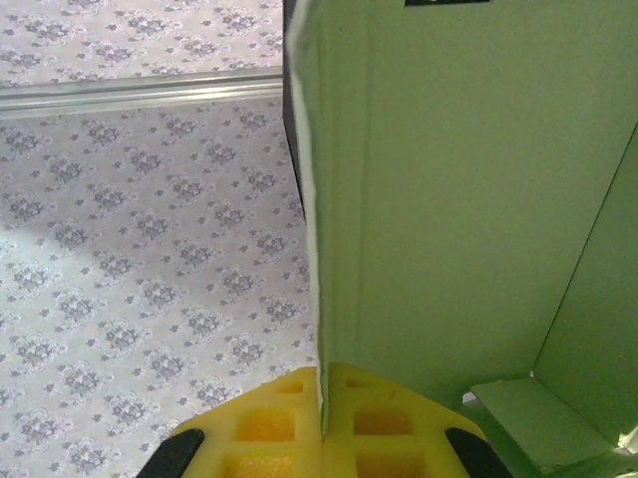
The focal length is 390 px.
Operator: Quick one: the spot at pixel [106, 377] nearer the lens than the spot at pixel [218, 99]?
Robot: yes
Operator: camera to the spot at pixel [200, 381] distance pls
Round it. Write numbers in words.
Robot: sixty-three centimetres
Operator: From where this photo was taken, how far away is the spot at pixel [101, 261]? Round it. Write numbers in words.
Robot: sixty-four centimetres
